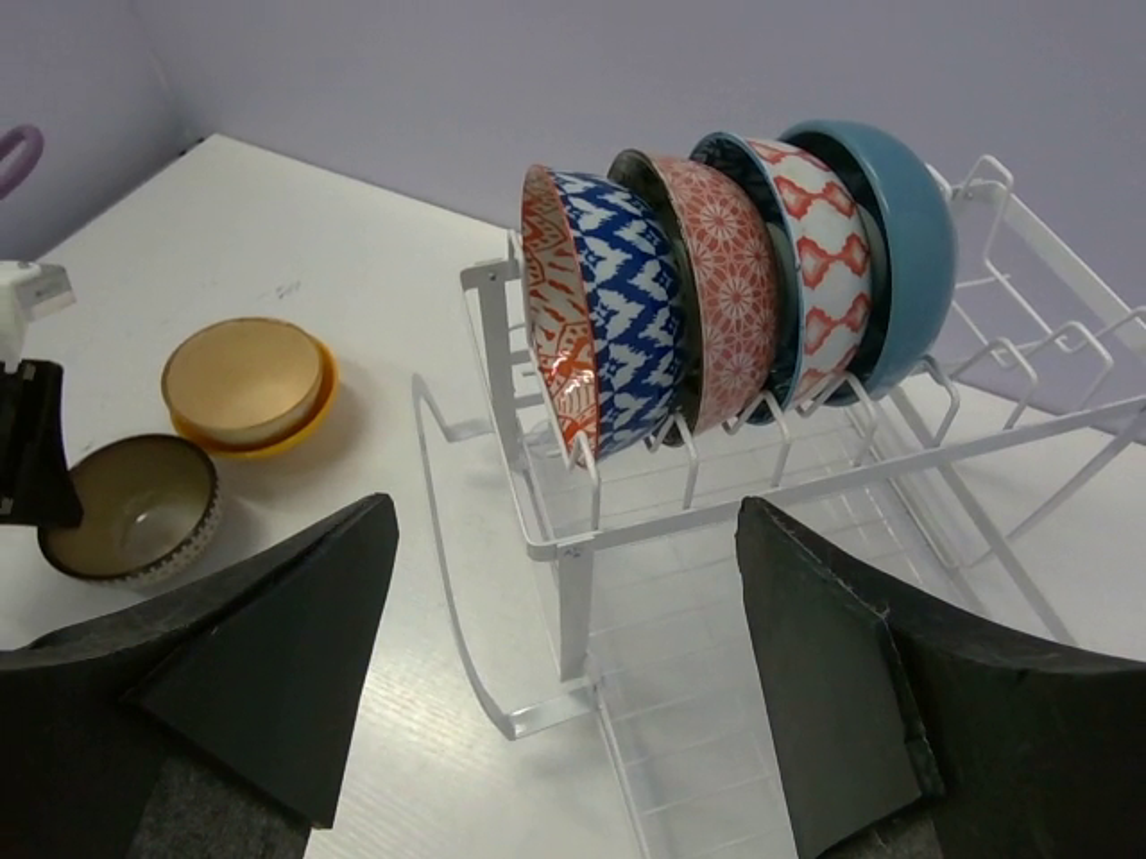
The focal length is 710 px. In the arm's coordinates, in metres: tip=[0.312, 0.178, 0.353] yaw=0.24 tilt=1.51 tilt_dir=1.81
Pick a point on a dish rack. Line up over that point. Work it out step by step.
Dish rack: at (627, 535)
Spot straight below the gripper: (578, 793)
Error right in the image: about 0.020 m
Error up in the image: about 0.053 m
Image right, in the arm's axes = (cos(yaw), sin(yaw)) = (cos(0.24), sin(0.24)) = (0.971, 0.238)
Image up, in the arm's axes = (-sin(yaw), cos(yaw)) = (-0.238, 0.971)
Move = error right * image right + error up * image up = 0.020 * (0.971, 0.238) + 0.053 * (-0.238, 0.971) = (0.007, 0.056) m
New position = tip + move = (0.312, 0.178) + (0.007, 0.056) = (0.319, 0.234) m
Distance to move = sqrt(0.007^2 + 0.056^2) = 0.056 m
Lined up before moving (within 0.02 m)? 0.056 >= 0.02, so no
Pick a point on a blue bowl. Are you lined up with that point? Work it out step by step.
Blue bowl: at (878, 169)
Spot straight below the gripper: (578, 793)
Error right in the image: about 0.108 m
Error up in the image: about 0.150 m
Image right, in the arm's axes = (cos(yaw), sin(yaw)) = (cos(0.24), sin(0.24)) = (0.971, 0.238)
Image up, in the arm's axes = (-sin(yaw), cos(yaw)) = (-0.238, 0.971)
Move = error right * image right + error up * image up = 0.108 * (0.971, 0.238) + 0.150 * (-0.238, 0.971) = (0.069, 0.171) m
New position = tip + move = (0.312, 0.178) + (0.069, 0.171) = (0.381, 0.349) m
Distance to move = sqrt(0.069^2 + 0.171^2) = 0.184 m
Lined up (within 0.02 m)? 0.184 >= 0.02, so no
